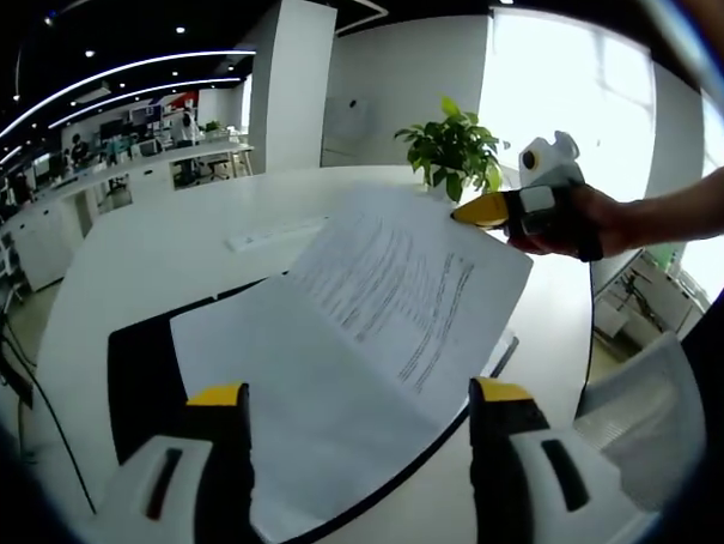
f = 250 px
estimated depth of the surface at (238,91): 4.92 metres
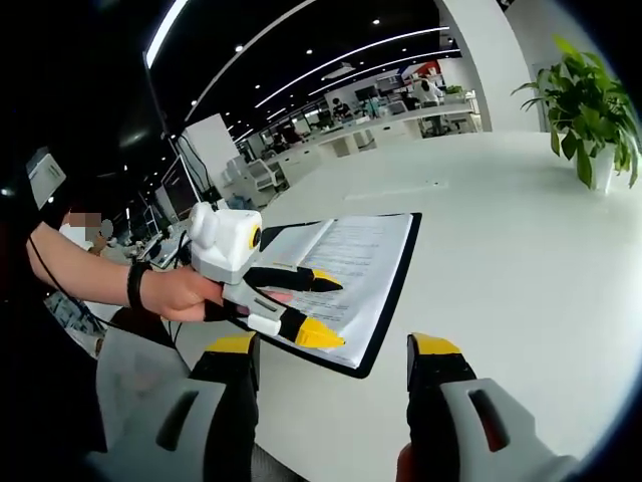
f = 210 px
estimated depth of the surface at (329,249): 0.39 metres
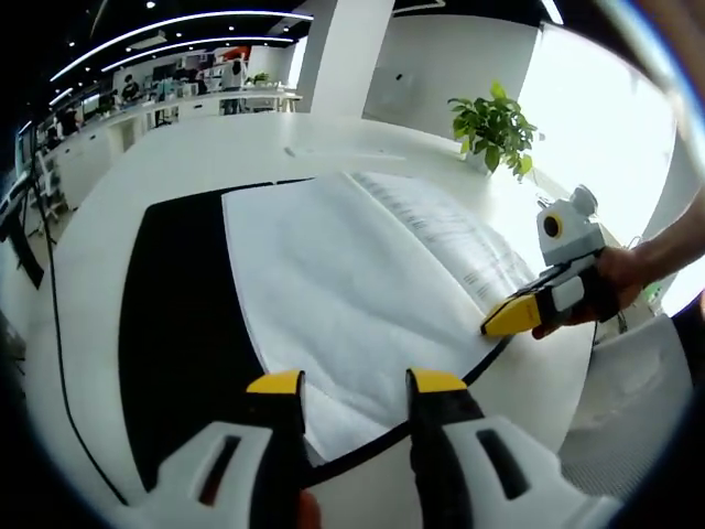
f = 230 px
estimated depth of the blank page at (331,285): 0.18 metres
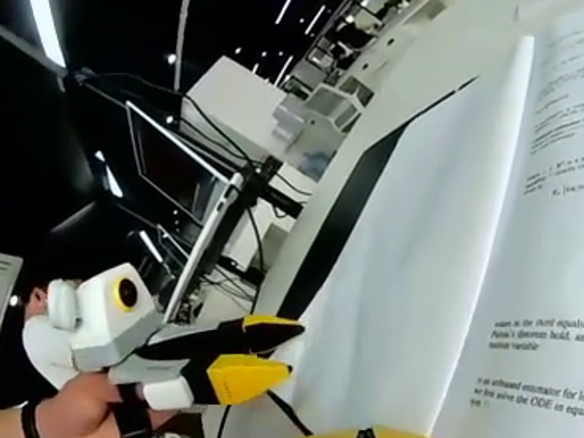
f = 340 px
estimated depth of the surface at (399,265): 0.18 metres
